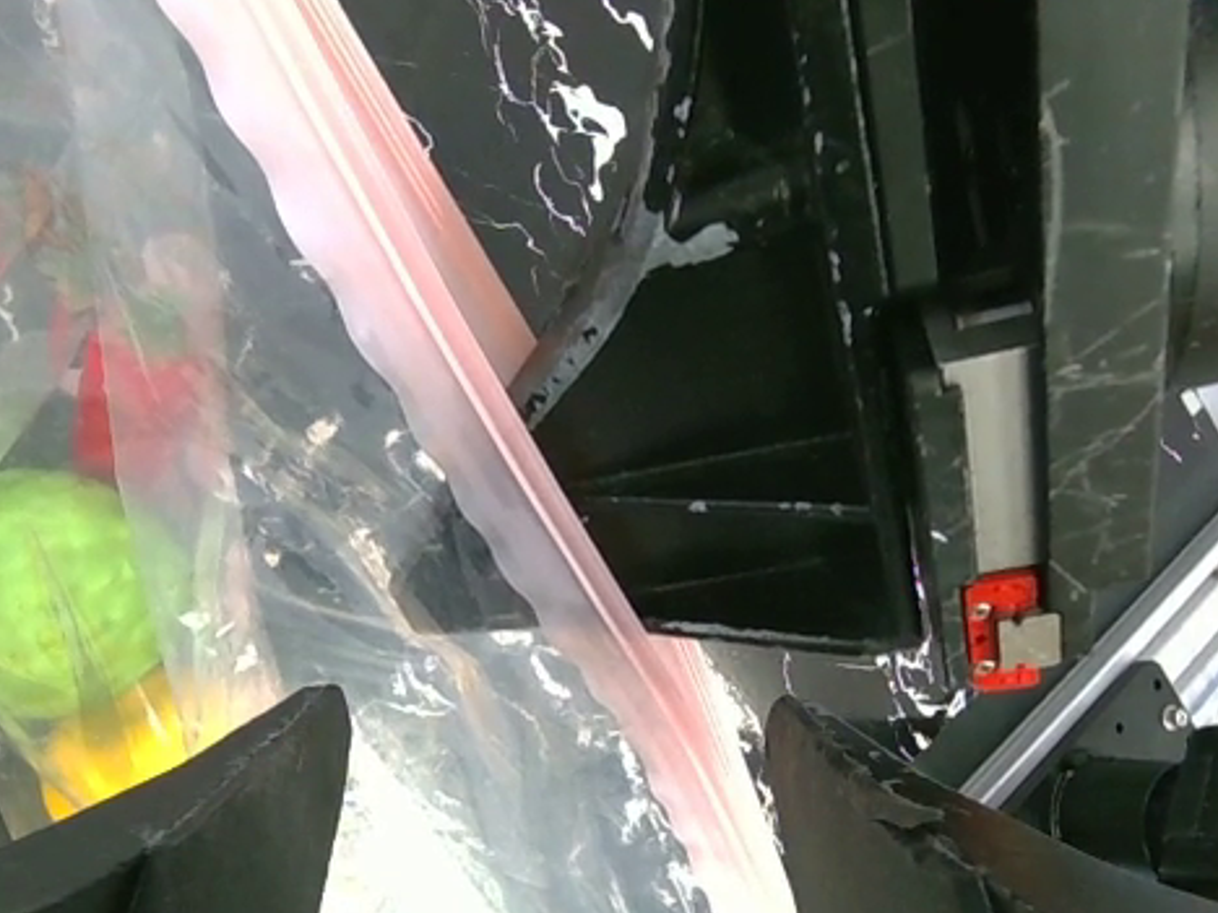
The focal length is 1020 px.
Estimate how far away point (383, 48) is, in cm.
44.2
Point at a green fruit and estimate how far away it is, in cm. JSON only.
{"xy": [50, 620], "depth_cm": 29.6}
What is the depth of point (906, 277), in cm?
9.8
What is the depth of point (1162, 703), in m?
0.57
